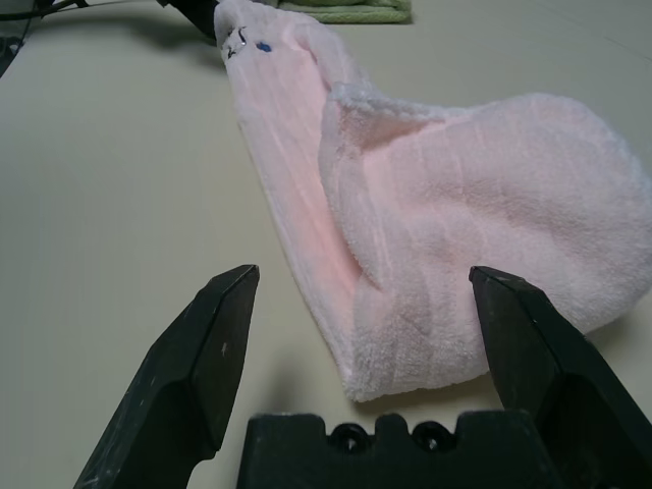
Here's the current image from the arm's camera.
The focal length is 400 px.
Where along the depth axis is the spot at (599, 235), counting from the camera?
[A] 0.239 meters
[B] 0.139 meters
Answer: [B] 0.139 meters
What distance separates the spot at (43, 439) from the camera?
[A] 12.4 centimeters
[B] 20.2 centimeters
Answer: [A] 12.4 centimeters
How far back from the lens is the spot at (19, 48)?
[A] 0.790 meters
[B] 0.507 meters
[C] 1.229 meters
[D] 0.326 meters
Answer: [D] 0.326 meters
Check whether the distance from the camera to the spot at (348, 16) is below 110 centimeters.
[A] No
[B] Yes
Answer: [B] Yes
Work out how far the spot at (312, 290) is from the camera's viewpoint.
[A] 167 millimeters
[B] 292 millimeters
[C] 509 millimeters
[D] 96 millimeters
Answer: [A] 167 millimeters
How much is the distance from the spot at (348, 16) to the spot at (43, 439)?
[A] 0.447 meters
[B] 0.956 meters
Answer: [A] 0.447 meters
